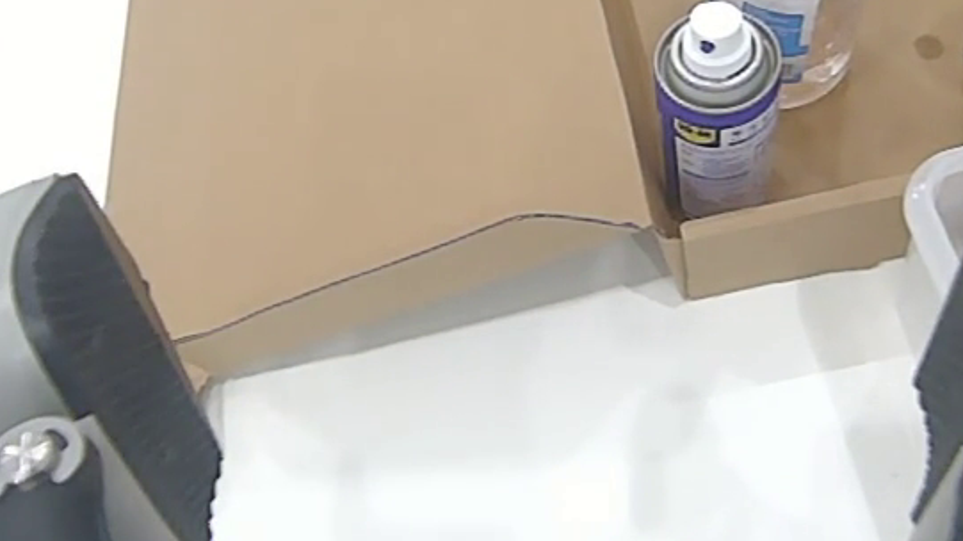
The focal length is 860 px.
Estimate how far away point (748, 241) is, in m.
0.308
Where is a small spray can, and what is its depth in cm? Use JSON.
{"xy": [714, 63], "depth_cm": 28.1}
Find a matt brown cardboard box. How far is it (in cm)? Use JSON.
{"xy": [381, 95], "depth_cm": 38.3}
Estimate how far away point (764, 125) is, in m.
0.307
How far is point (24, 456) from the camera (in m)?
0.087
